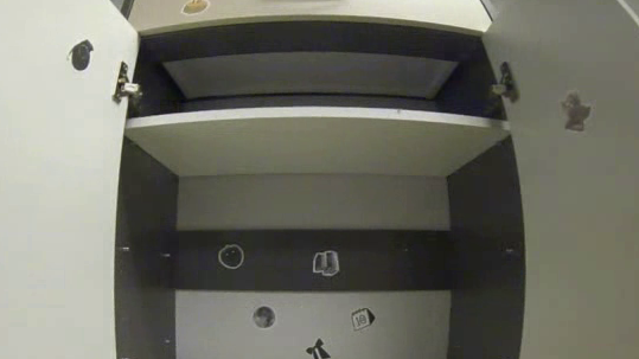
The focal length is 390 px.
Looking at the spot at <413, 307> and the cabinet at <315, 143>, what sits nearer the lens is the cabinet at <315, 143>.
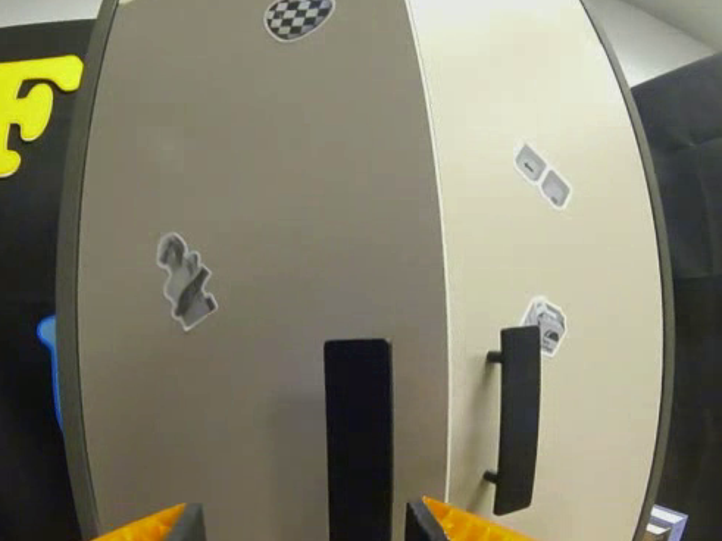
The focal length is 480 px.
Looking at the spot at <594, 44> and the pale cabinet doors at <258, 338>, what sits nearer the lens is the pale cabinet doors at <258, 338>.
